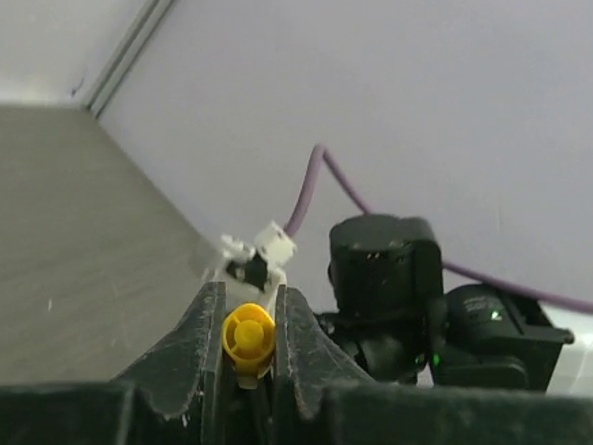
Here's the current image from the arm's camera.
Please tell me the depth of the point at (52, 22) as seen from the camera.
roughly 0.699 meters
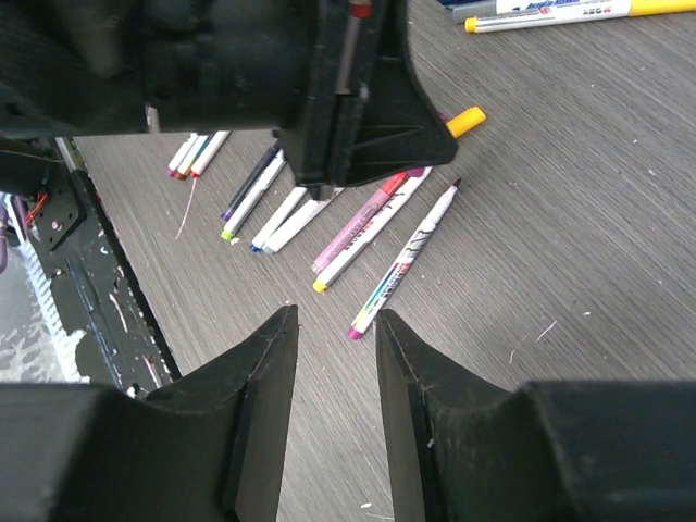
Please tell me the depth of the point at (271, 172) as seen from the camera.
roughly 0.362 meters
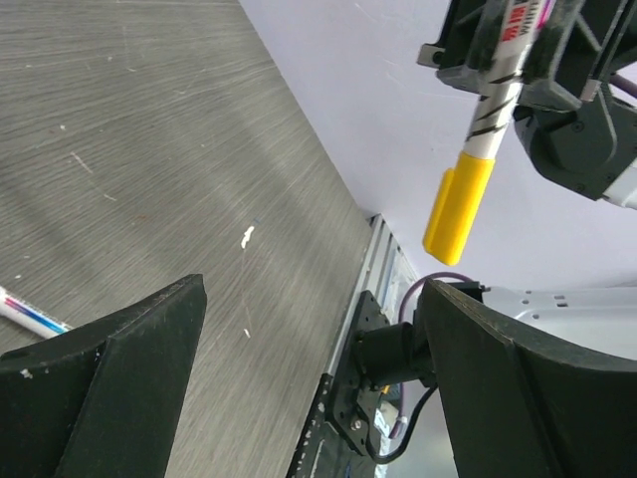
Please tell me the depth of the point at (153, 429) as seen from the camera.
roughly 0.101 meters
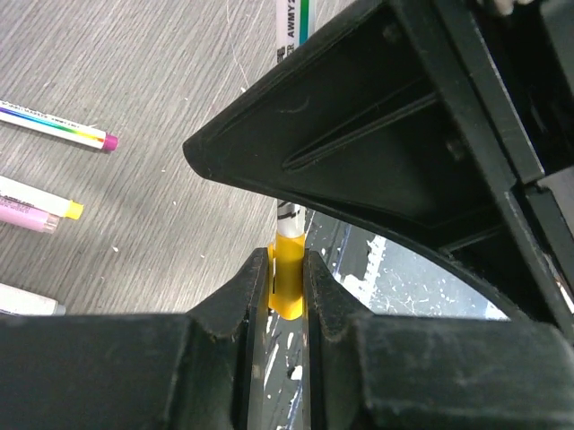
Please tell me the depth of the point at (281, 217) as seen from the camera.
roughly 0.123 meters
